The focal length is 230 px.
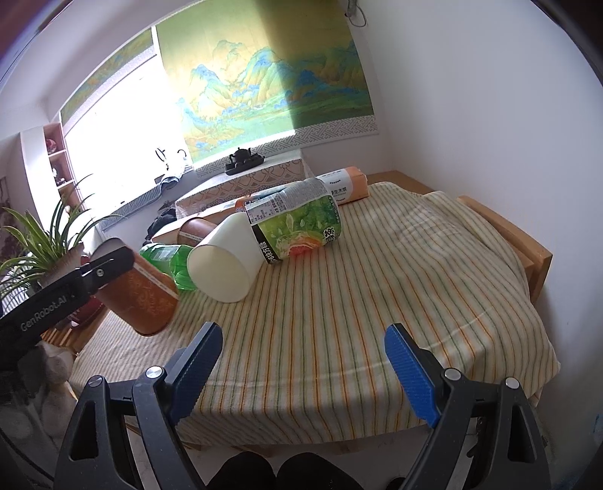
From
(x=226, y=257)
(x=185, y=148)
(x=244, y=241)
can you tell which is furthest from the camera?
(x=185, y=148)

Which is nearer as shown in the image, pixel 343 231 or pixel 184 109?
pixel 343 231

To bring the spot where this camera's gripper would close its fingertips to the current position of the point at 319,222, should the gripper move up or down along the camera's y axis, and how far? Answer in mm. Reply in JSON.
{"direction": "up", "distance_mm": 78}

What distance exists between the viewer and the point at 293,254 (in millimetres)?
280

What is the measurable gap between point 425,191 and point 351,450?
52.50 inches

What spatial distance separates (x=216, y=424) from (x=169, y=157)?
111.91 inches

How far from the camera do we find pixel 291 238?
0.255m

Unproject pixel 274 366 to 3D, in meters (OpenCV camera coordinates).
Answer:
(-0.021, 0.081, 0.163)

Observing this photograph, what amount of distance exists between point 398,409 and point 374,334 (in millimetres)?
62

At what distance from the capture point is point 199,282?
0.237 metres

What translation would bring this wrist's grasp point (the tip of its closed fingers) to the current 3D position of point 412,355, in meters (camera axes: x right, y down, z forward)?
(0.043, 0.001, -0.049)

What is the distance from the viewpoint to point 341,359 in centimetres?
15.6

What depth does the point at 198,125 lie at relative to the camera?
1.462 meters

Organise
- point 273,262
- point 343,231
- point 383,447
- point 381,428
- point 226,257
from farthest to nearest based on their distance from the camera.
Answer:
point 383,447 → point 343,231 → point 273,262 → point 226,257 → point 381,428

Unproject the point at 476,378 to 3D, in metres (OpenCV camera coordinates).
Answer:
(0.122, 0.082, 0.113)

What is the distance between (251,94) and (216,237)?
5.507ft

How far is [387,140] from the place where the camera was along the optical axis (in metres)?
1.555

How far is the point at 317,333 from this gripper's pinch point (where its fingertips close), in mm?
60

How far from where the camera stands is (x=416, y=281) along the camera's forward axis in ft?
0.631

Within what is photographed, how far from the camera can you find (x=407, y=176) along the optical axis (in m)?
1.480

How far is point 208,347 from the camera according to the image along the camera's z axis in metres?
0.093

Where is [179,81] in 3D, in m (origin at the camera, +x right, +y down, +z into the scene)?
(-0.967, -1.414, 1.229)

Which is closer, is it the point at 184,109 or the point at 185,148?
the point at 184,109

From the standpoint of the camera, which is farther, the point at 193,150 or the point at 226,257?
the point at 193,150

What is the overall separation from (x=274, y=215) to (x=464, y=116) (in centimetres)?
98.1

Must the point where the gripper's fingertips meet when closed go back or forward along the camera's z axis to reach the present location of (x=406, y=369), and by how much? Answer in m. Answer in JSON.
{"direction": "back", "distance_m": 0.047}

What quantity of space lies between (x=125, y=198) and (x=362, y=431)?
3.192 m
